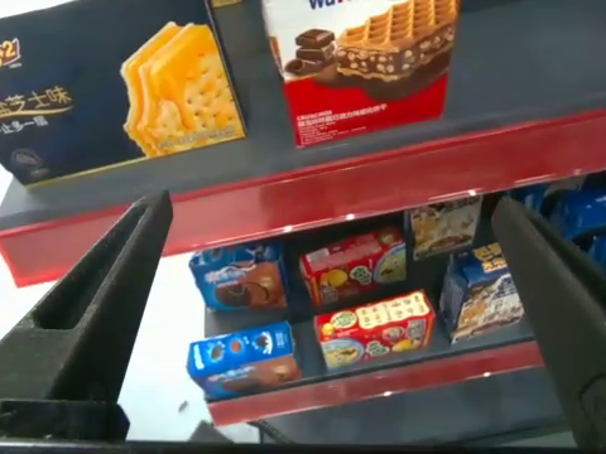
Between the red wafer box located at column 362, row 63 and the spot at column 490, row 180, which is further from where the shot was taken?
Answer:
The spot at column 490, row 180 is further.
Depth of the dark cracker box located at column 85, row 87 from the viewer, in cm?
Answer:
22.7cm, roughly.
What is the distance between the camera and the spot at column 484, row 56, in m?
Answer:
Approximately 0.294m.
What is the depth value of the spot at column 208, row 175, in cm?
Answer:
25.3cm or so.
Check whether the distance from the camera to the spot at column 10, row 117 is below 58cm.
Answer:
Yes
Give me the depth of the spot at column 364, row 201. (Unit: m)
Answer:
0.259m.
